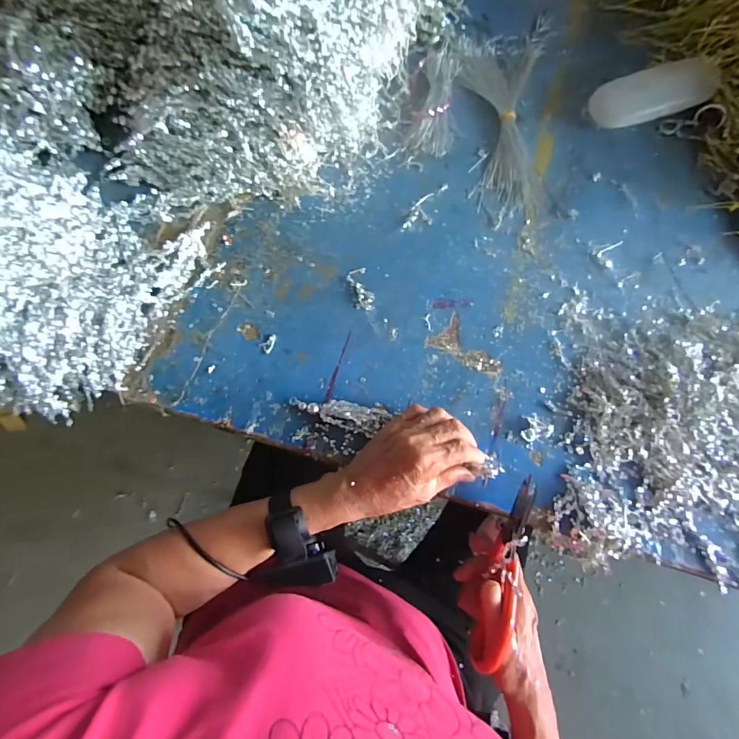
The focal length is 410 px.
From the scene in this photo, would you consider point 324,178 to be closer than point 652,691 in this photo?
Yes

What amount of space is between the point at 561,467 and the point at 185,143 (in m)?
0.543

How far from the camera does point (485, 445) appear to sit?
0.419m

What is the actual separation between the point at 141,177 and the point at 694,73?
0.686 meters

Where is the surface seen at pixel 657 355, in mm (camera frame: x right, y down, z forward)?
(304, -15, 431)

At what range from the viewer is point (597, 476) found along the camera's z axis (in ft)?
1.345

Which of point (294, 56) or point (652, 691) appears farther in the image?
point (652, 691)

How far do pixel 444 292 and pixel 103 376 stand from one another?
0.373 metres

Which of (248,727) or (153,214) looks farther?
(153,214)

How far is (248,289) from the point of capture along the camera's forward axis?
464 mm

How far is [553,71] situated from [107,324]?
2.063ft

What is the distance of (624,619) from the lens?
100.2cm

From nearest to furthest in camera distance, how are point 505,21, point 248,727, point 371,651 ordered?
point 248,727, point 371,651, point 505,21

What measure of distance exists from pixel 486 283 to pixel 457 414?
15.7 cm

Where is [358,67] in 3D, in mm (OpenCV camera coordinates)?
(-12, -315, 425)

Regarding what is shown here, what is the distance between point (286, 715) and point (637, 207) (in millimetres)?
596

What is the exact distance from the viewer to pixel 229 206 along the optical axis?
1.606 feet

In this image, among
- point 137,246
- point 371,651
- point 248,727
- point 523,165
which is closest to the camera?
point 248,727

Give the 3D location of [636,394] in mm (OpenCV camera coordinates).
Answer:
(275, 26, 421)

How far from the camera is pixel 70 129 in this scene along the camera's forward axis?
18.66 inches

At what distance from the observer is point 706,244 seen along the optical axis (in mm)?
480

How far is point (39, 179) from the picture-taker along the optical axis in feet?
1.383

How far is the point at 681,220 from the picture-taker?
48.7 centimetres
